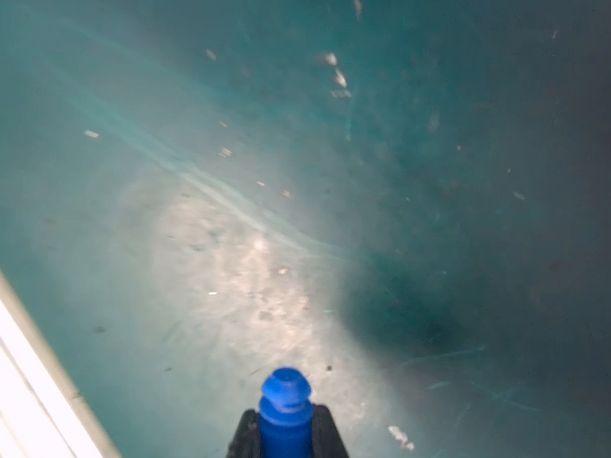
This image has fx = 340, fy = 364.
pre-approach fingertip alignment for the blue stopper located at (285,406) ... 1 mm right, 16 mm up.
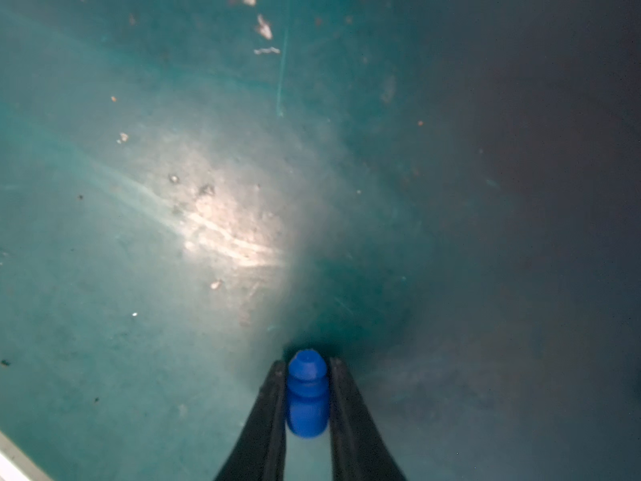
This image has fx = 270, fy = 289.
pre-approach fingertip alignment for the blue stopper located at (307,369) ... 1 mm right, 13 mm up.
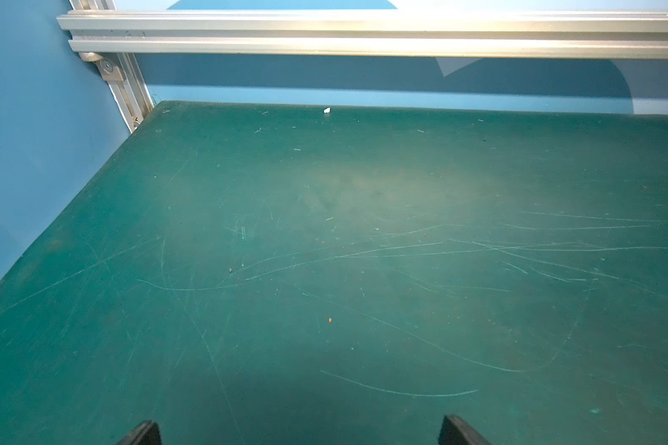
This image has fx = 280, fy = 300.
pre-approach fingertip alignment for the metal rail located at (585,35) ... 264 mm right, 143 mm up.
